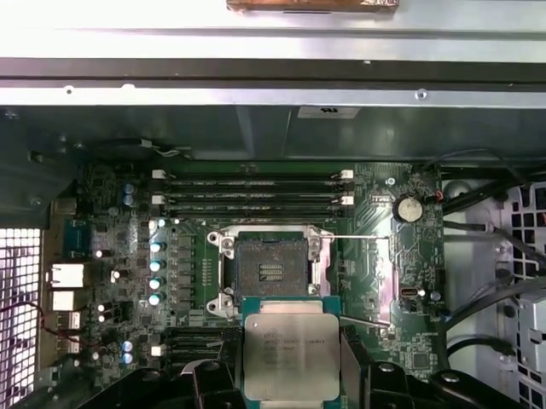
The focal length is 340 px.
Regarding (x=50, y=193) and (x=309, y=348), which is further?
(x=50, y=193)

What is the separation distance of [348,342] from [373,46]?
27.0cm

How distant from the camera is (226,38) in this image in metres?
0.303

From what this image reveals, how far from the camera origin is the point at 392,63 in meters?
0.131

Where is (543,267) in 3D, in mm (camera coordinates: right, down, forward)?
(206, 45, 253)

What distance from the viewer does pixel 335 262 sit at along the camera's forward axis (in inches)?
10.86

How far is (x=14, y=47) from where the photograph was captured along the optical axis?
0.294m

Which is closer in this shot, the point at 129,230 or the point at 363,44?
the point at 129,230

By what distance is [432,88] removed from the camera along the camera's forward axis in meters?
0.132

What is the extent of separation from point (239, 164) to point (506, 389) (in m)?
0.298

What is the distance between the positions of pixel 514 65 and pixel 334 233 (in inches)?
6.69

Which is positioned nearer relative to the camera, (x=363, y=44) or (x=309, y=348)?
(x=309, y=348)

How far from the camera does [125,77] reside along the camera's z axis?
13.0cm

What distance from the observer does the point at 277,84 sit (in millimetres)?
131

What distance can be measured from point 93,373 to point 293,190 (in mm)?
217

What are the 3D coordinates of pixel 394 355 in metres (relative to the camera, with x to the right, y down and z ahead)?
(0.100, 0.120, 0.272)

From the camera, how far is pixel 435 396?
104 mm
